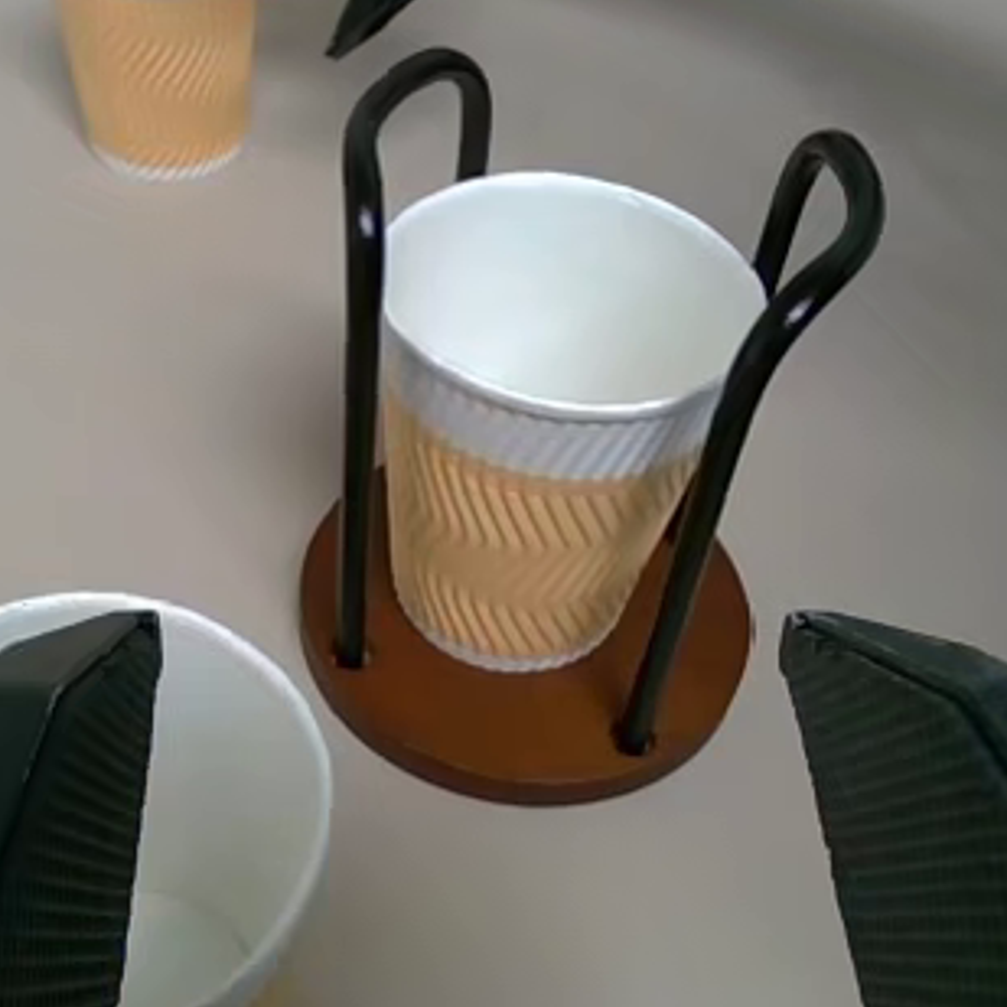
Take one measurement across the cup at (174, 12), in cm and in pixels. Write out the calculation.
Actual span ~ 6.0 cm
Edges: (58, 4), (256, 18)
Apparent span = sqrt((256 - 58)**2 + (18 - 4)**2) = 198 px
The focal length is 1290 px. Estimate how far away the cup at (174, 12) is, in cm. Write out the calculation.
Distance = focal length * actual span / apparent span = 1290 * 6.0 / 198 = 39.1 cm
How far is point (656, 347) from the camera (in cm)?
25.8
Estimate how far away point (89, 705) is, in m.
0.085
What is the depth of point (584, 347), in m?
0.268
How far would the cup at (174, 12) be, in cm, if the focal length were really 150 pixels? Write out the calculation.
Distance = focal length * actual span / apparent span = 150 * 6.0 / 198 = 4.5 cm
